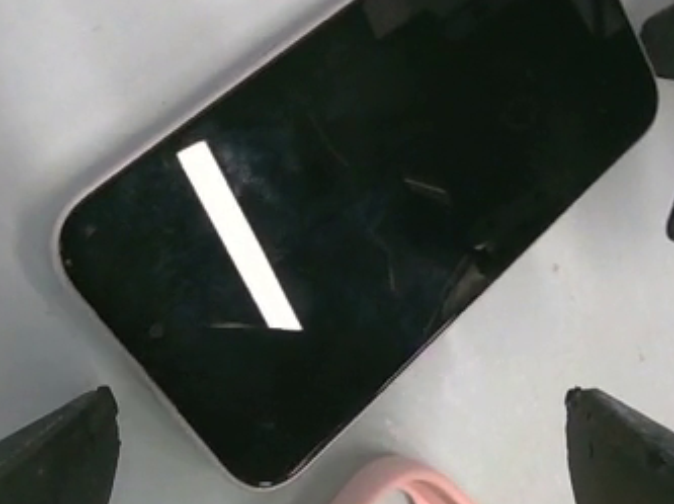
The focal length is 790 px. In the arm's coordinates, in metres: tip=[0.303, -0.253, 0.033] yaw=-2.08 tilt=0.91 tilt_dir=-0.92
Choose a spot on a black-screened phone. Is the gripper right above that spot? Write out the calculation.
Black-screened phone: pixel (361, 175)
Where the gripper would land: (305, 383)
Gap right in the image ≈ 0.014 m
Gap up in the image ≈ 0.043 m
Image right, in the arm's axes = (cos(yaw), sin(yaw)) = (cos(-2.08), sin(-2.08)) = (-0.487, -0.873)
Image up, in the arm's axes = (-sin(yaw), cos(yaw)) = (0.873, -0.487)
Move = gap right × image right + gap up × image up = 0.014 × (-0.487, -0.873) + 0.043 × (0.873, -0.487) = (0.031, -0.033) m
Goal = tip + move = (0.303, -0.253) + (0.031, -0.033) = (0.334, -0.286) m
Distance to move = √(0.031² + (-0.033)²) = 0.045 m
Lined up (within 0.02 m)? 0.045 ≥ 0.02, so no
